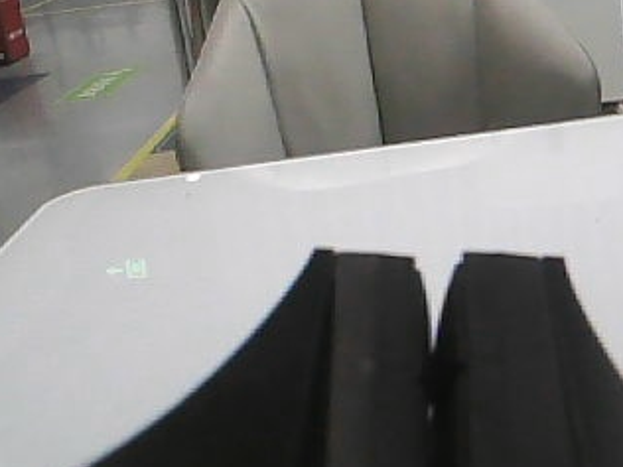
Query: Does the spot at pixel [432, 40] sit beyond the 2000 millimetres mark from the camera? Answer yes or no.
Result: No
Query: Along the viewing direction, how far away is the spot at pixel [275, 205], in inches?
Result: 32.5 inches or so.
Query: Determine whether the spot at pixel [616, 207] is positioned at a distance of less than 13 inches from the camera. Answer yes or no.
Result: No
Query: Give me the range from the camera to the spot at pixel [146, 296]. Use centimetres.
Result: Maybe 70.2 centimetres.
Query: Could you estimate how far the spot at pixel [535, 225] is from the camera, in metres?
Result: Roughly 0.687 metres from the viewpoint.
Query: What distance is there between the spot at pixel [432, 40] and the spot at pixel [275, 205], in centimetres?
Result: approx 43.4 centimetres
